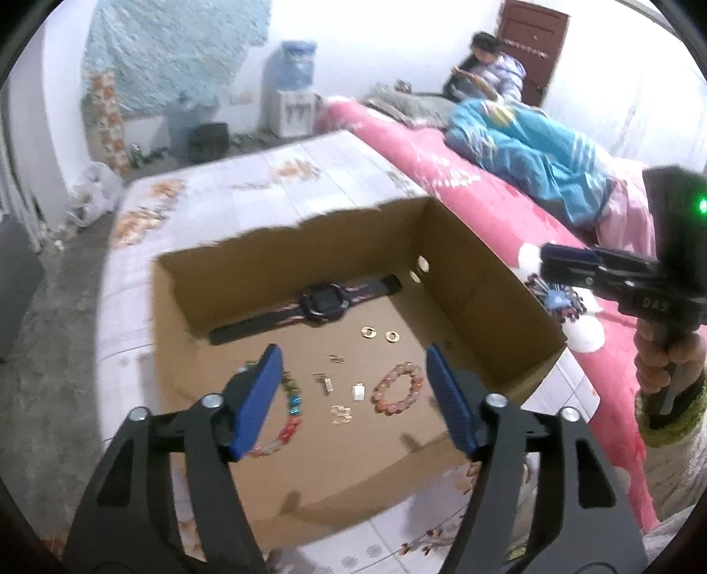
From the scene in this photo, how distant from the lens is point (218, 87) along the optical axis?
131.6 cm

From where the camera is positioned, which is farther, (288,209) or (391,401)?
(288,209)

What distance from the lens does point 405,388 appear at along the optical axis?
25.6 centimetres

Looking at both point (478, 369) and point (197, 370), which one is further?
point (478, 369)

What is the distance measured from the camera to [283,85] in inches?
56.45

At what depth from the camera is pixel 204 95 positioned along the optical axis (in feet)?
4.259

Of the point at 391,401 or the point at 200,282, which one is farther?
the point at 391,401

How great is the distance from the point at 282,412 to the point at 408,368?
134mm

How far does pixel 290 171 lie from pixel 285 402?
0.436 metres

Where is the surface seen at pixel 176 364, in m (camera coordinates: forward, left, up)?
(0.161, 0.132, -0.061)

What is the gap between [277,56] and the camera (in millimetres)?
1315

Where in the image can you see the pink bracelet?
[398,389]

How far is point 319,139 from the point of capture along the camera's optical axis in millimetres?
600

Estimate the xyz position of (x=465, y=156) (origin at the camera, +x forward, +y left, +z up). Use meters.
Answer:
(0.643, -0.299, 0.342)

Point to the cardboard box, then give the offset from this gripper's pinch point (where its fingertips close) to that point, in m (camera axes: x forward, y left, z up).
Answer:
(486, 283), offset (0.125, -0.135, 0.033)

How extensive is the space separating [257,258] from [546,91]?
9.551ft

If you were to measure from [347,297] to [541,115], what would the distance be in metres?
0.858

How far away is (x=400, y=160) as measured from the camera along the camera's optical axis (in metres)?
0.555

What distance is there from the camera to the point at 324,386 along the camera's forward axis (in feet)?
0.807
